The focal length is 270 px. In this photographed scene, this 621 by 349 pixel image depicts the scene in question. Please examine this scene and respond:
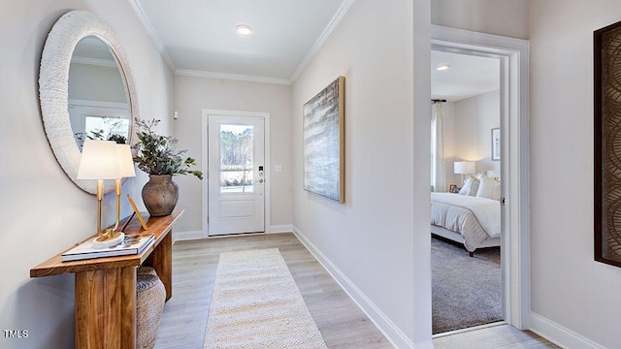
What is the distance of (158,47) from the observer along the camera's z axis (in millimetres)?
3258

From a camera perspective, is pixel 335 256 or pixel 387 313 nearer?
pixel 387 313

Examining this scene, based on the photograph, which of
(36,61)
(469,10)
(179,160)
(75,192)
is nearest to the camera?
(36,61)

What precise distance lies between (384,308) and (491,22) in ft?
6.91

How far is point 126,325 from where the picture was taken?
1278 mm

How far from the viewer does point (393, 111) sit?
1.77 meters

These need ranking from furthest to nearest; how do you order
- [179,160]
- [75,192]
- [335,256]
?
1. [335,256]
2. [179,160]
3. [75,192]

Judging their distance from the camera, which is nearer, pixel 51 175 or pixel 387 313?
pixel 51 175

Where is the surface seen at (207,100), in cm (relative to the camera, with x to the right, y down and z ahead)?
(-163, -117, 431)

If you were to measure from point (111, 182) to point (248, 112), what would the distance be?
116 inches

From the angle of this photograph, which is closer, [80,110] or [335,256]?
[80,110]

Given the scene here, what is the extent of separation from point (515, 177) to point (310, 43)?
252cm

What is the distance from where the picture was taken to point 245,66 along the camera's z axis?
3.99 m

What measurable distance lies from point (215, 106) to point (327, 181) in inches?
99.9

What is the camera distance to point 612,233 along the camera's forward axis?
1.47m

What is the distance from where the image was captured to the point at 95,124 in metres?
1.68

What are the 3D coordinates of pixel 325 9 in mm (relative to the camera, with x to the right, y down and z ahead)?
(140, -1539, 2533)

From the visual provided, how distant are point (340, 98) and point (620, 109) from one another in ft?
5.84

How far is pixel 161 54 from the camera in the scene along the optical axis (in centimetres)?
344

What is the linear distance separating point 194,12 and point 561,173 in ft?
10.6

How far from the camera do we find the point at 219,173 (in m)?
4.38

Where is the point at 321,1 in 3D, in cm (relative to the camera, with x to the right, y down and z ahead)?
(10, -153, 241)

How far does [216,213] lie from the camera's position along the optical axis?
14.4 feet
